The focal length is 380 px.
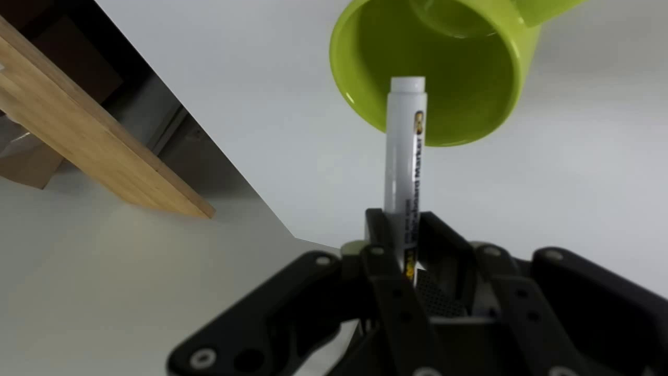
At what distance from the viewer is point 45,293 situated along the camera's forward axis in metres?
1.185

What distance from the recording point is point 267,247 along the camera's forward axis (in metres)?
1.027

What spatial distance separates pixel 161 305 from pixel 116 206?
527 mm

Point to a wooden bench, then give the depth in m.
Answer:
[105,136], 0.887 m

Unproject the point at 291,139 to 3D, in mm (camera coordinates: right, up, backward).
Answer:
(-51, 58, -440)

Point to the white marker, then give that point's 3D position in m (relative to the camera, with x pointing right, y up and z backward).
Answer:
[404, 136], at (0.027, 0.021, -0.149)

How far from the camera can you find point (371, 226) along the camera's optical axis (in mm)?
155

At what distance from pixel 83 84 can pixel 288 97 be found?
1.446 meters

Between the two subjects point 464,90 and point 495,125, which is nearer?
point 495,125

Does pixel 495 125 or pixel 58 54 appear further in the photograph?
pixel 58 54

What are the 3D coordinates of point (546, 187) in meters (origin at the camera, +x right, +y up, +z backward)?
(0.180, 0.002, -0.328)

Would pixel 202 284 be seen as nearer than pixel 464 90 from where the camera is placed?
No

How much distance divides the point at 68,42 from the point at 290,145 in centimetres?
139.0

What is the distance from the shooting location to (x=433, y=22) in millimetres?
238

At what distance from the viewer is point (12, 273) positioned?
1.293 metres

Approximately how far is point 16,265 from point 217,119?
1.312 meters

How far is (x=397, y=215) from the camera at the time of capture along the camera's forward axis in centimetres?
15.7

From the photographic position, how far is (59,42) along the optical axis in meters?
1.356

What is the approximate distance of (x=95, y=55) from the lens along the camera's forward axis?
4.853ft
